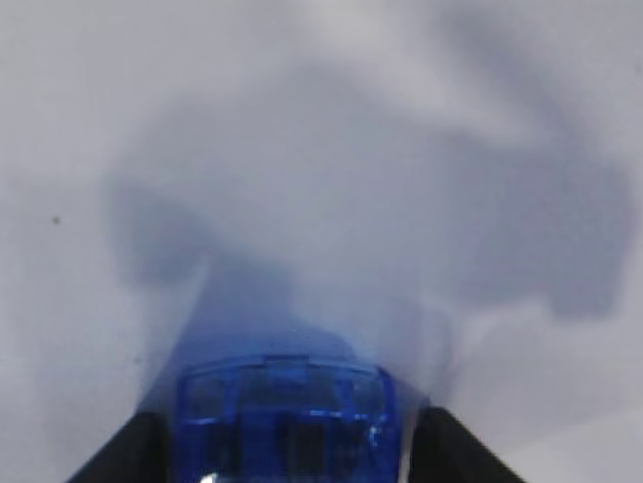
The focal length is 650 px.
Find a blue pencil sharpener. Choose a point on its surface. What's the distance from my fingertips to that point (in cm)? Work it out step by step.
Where the fingertips would meet: at (284, 429), depth: about 12.1 cm
Blue pencil sharpener: at (285, 467), depth: about 10.1 cm
Forward = object depth - fingertip depth = 10.1 - 12.1 = -2.0 cm
Right of the fingertips: about 0.0 cm
Down from the fingertips: about 0.2 cm
Straight-line distance = sqrt(forward^2 + right^2 + down^2) = sqrt((-2.0)^2 + 0.0^2 + 0.2^2) = 2.0 cm
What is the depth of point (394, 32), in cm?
8.9
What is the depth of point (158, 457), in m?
0.109
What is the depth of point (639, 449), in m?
0.125
